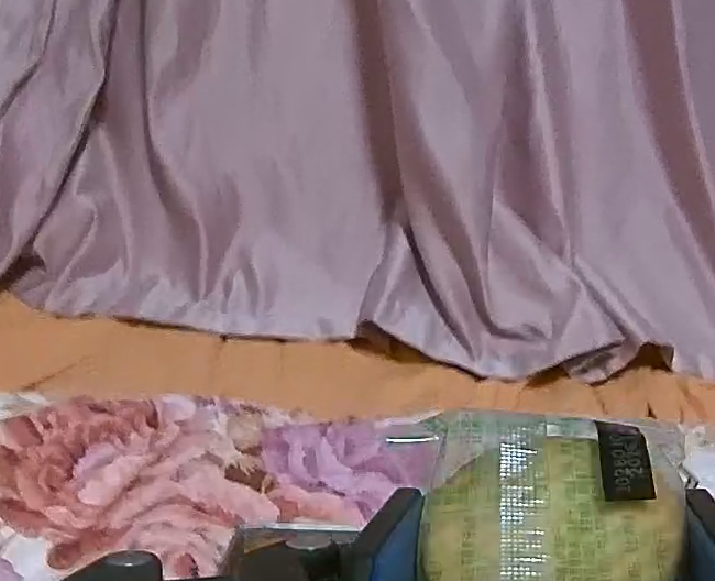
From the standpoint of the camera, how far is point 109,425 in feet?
1.578

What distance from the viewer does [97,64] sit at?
858 mm

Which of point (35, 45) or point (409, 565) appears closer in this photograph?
point (409, 565)

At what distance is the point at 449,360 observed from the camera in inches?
28.98

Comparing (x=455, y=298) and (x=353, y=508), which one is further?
(x=455, y=298)

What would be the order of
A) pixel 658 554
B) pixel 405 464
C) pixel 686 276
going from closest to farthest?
pixel 658 554 → pixel 405 464 → pixel 686 276

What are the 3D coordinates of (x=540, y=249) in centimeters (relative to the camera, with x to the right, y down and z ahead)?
(17.9, -4.1, 79.7)

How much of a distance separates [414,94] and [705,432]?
0.425 metres

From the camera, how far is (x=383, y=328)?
2.418 feet

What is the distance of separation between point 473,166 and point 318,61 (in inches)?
8.59

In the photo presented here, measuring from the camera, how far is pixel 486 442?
5.93 inches

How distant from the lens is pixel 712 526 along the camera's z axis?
12.2cm

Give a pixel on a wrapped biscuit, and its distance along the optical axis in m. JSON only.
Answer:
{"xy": [549, 545], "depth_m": 0.131}

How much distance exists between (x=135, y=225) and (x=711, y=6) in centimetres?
70.2

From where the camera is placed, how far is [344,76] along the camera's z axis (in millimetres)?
866

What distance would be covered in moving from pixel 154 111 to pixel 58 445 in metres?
0.496

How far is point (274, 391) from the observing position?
26.64 inches

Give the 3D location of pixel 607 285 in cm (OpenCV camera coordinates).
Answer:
(25.4, -0.5, 81.2)
